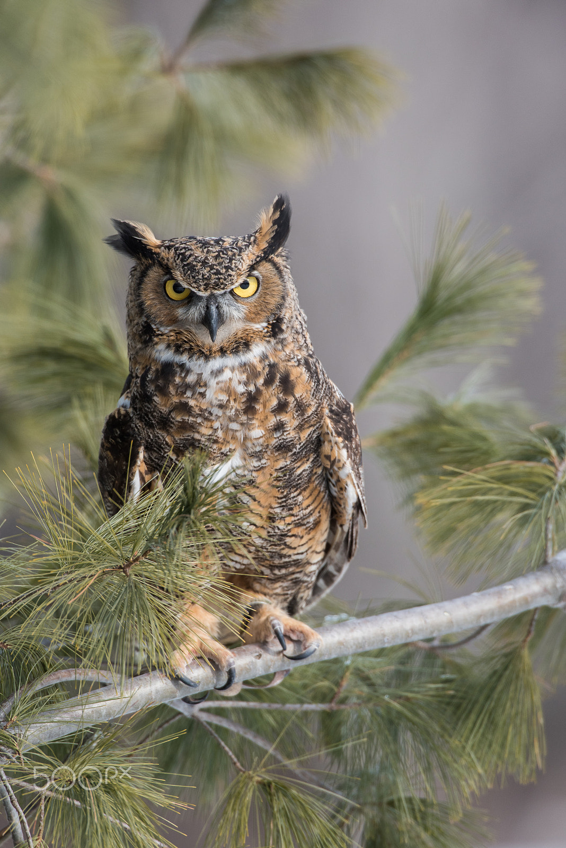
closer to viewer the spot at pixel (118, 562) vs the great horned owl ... The spot at pixel (118, 562)
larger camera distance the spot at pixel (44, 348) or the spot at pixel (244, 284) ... The spot at pixel (44, 348)
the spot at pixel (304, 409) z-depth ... 91cm
